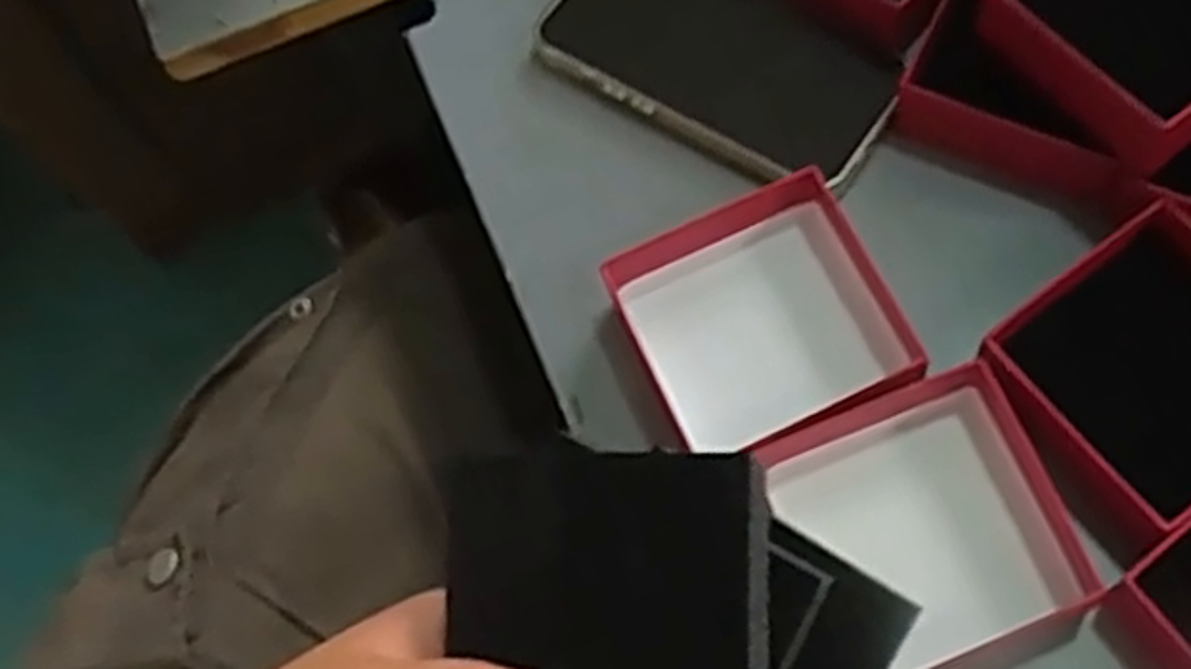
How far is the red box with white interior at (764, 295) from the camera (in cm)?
43.1
